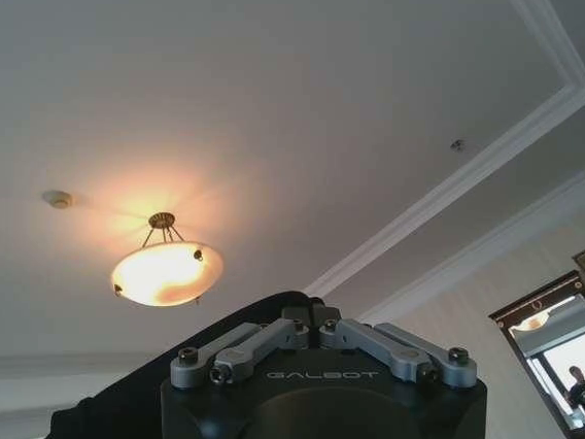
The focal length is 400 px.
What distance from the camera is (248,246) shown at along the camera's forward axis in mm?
2779

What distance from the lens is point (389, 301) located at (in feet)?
13.443

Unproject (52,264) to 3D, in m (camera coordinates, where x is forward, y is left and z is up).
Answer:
(2.319, 1.400, -0.261)

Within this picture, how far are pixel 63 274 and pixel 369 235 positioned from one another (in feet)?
6.987

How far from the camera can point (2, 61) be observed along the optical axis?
1.394 meters

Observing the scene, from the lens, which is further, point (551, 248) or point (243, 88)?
point (551, 248)

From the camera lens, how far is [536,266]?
3275 mm

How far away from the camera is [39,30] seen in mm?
1348

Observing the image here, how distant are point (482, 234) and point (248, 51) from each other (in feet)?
9.014

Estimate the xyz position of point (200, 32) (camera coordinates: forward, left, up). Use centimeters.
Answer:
(150.3, 34.5, 70.1)

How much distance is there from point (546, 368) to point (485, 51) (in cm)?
243.8

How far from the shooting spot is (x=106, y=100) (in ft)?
5.305

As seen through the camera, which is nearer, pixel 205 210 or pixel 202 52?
pixel 202 52

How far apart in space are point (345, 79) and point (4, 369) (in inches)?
129.45

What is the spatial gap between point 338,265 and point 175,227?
1.522 m

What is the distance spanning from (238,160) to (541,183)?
7.769 feet

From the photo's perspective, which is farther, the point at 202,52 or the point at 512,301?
the point at 512,301

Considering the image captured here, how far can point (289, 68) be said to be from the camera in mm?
1739

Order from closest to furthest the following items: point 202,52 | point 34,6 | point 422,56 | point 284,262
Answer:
point 34,6 < point 202,52 < point 422,56 < point 284,262

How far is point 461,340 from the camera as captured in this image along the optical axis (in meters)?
3.577

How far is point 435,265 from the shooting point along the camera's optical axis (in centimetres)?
374.3

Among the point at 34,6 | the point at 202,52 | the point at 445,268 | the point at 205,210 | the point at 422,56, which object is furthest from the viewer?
the point at 445,268

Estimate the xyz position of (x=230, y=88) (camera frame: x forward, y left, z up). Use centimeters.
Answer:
(173.0, 26.7, 56.5)
